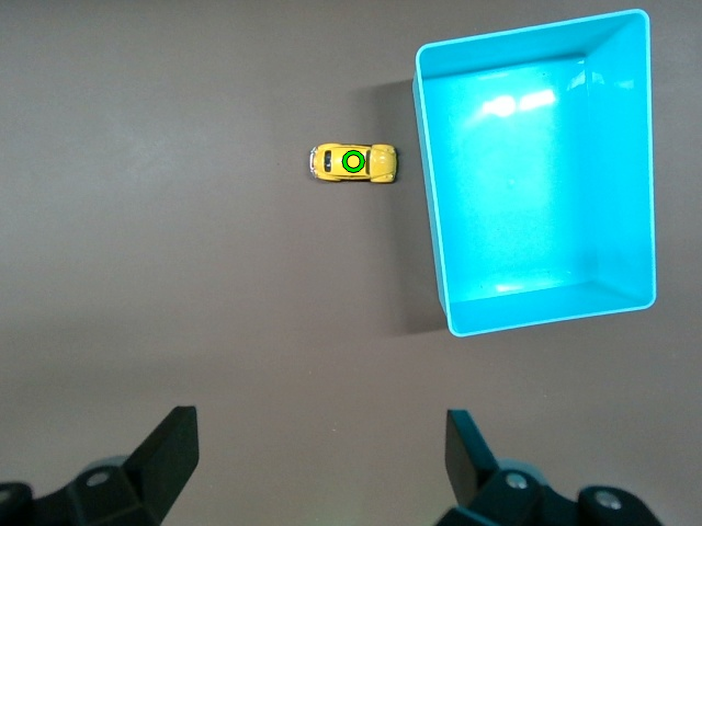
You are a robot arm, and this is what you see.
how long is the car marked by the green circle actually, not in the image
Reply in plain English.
It's 11.2 centimeters long.
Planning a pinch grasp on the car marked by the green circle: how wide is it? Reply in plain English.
Close to 4.3 centimeters.
